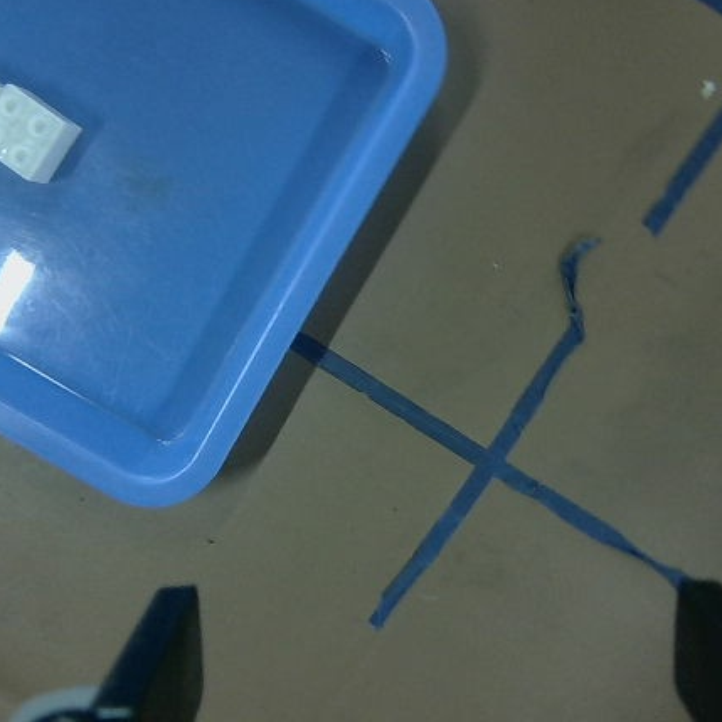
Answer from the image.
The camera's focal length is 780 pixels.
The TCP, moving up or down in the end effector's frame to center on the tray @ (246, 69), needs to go 6 in up.
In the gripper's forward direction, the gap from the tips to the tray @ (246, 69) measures 9 in.
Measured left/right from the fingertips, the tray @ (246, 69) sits 3 in to the left.
